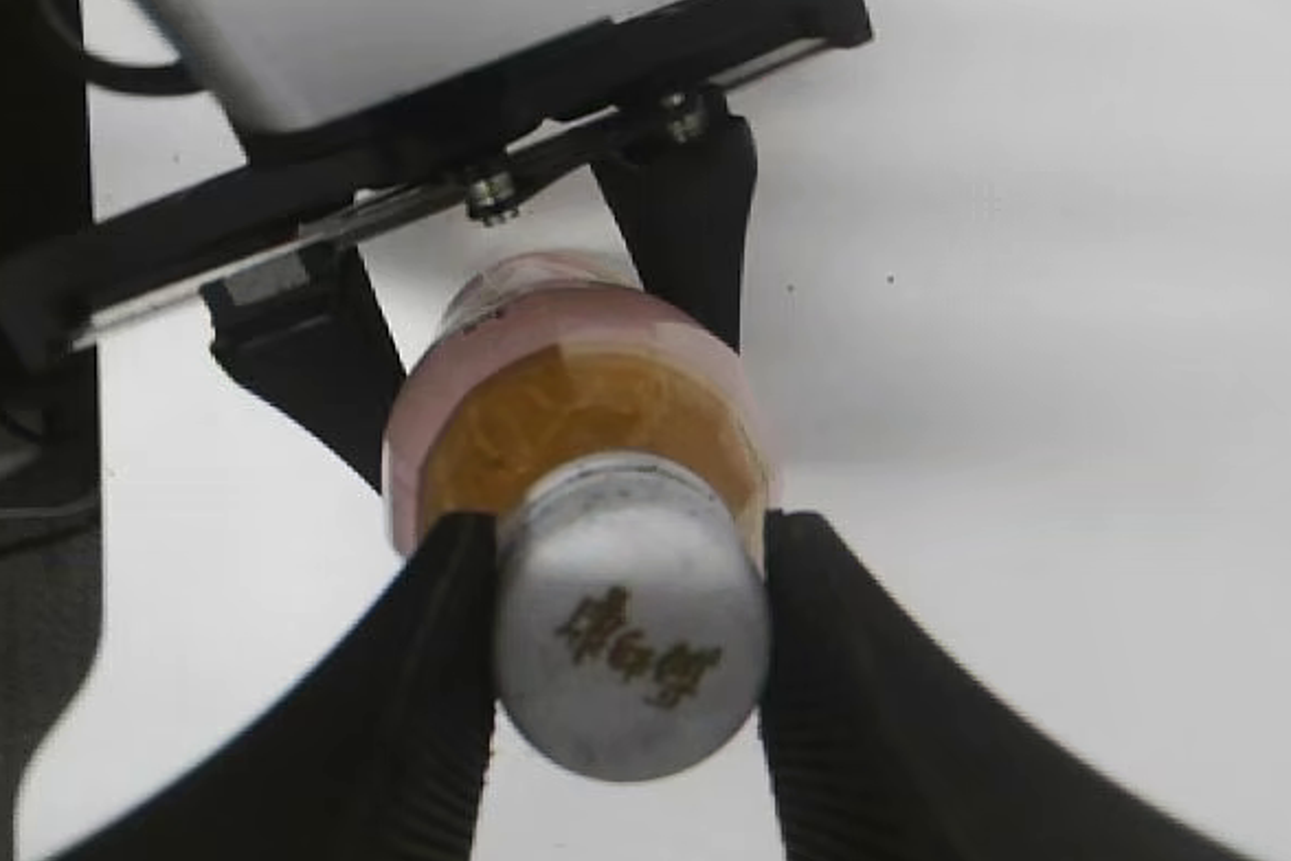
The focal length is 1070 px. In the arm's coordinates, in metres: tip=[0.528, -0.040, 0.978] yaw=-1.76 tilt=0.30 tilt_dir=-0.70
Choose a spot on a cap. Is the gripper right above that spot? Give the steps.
Cap: at (631, 646)
Going straight down, the gripper lands at: (633, 596)
Gap right in the picture ≈ -0.004 m
Gap up in the picture ≈ 0.004 m
Picture right, in the arm's axes = (cos(yaw), sin(yaw)) = (cos(-1.76), sin(-1.76)) = (-0.188, -0.982)
Picture up, in the arm's axes = (-sin(yaw), cos(yaw)) = (0.982, -0.188)
Move = gap right × picture right + gap up × picture up = -0.004 × (-0.188, -0.982) + 0.004 × (0.982, -0.188) = (0.005, 0.003) m
Goal = tip + move = (0.528, -0.040) + (0.005, 0.003) = (0.533, -0.037) m
Distance to move = √(0.005² + 0.003²) = 0.006 m
Lined up (within 0.02 m)? 0.006 < 0.02, so yes
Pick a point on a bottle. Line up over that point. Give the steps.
Bottle: at (574, 409)
Going straight down, the gripper lands at: (633, 596)
Gap right in the picture ≈ -0.005 m
Gap up in the picture ≈ 0.018 m
Picture right, in the arm's axes = (cos(yaw), sin(yaw)) = (cos(-1.76), sin(-1.76)) = (-0.188, -0.982)
Picture up, in the arm's axes = (-sin(yaw), cos(yaw)) = (0.982, -0.188)
Move = gap right × picture right + gap up × picture up = -0.005 × (-0.188, -0.982) + 0.018 × (0.982, -0.188) = (0.019, 0.002) m
Goal = tip + move = (0.528, -0.040) + (0.019, 0.002) = (0.547, -0.038) m
Distance to move = √(0.019² + 0.002²) = 0.019 m
Lined up before moving (within 0.02 m)? 0.019 < 0.02, so yes
